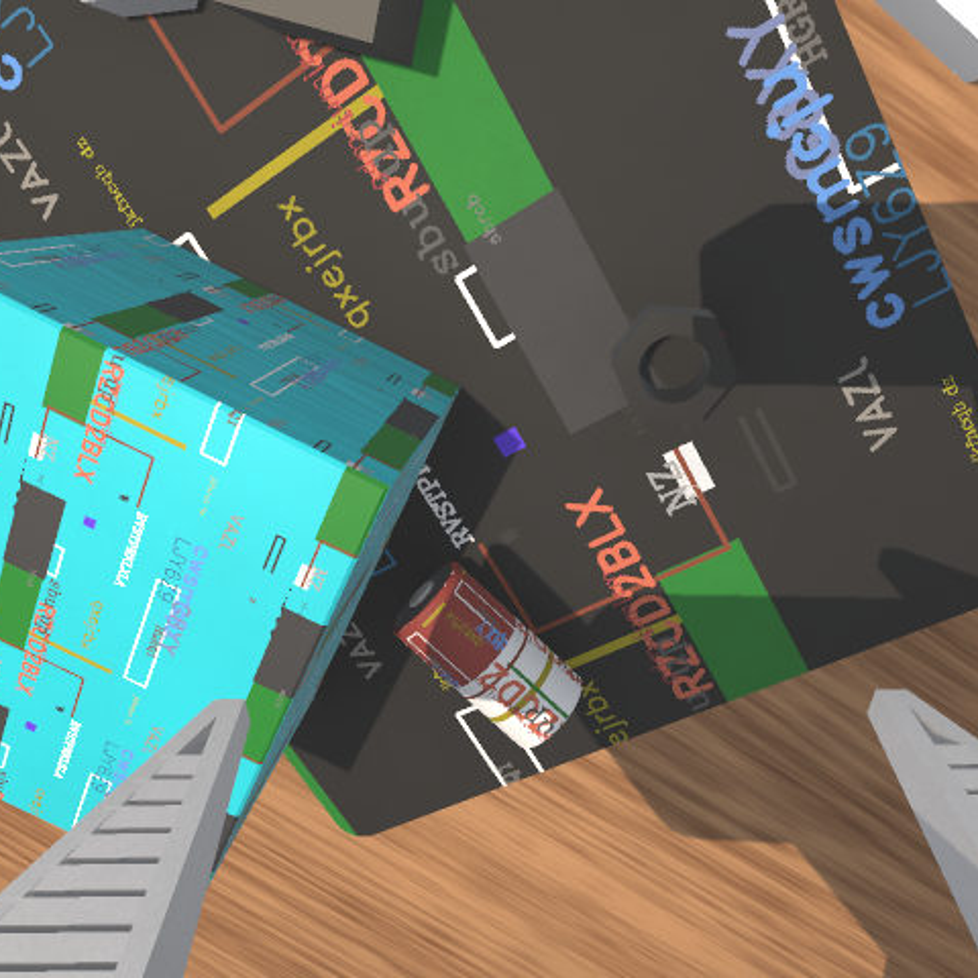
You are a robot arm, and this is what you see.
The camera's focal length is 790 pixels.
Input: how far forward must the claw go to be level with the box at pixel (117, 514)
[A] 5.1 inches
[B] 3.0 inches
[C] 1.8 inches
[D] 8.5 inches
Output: C
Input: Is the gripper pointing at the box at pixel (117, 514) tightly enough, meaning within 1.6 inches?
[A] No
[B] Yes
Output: A
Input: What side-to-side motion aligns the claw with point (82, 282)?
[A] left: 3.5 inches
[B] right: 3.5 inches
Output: A
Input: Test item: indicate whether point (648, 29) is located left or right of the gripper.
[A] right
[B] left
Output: A
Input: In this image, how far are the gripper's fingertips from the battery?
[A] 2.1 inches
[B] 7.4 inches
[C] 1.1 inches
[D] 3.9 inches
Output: D
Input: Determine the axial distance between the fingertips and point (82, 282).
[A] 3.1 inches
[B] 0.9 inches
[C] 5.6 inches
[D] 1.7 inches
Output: A
